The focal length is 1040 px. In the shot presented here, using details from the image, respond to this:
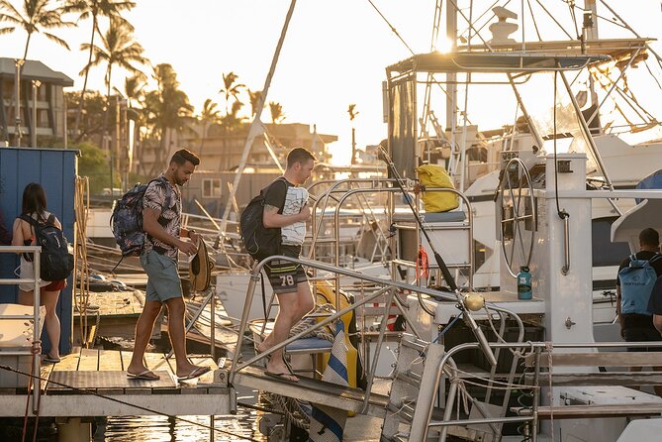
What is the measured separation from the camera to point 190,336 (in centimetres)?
1762

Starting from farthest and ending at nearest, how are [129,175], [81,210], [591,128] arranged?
1. [129,175]
2. [591,128]
3. [81,210]

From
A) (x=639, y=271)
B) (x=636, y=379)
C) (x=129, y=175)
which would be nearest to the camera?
(x=636, y=379)

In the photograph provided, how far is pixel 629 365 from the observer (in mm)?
7738

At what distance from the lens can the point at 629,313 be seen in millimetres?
9500

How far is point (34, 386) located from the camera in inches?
312

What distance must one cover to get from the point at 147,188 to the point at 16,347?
1657 mm

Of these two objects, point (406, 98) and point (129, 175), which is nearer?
point (406, 98)

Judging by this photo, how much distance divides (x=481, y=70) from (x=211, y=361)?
12.0ft

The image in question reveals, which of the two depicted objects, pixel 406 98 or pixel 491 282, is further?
pixel 491 282

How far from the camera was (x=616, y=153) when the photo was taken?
1633 centimetres

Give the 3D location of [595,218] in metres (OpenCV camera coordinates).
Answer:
(3.76, -0.04, 14.82)

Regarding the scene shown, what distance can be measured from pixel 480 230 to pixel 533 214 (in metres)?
9.75

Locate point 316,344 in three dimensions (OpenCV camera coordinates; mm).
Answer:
(-134, 1110, 9375)

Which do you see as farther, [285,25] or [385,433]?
[285,25]

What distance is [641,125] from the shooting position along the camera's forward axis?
640 inches

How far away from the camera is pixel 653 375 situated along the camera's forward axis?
7.93 m

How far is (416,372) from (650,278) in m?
2.62

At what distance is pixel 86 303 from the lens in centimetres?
1195

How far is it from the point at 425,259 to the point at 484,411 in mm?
1865

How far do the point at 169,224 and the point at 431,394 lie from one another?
8.00 ft

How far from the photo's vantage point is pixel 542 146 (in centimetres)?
1216

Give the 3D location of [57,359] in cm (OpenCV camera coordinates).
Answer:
(-245, 124, 934)
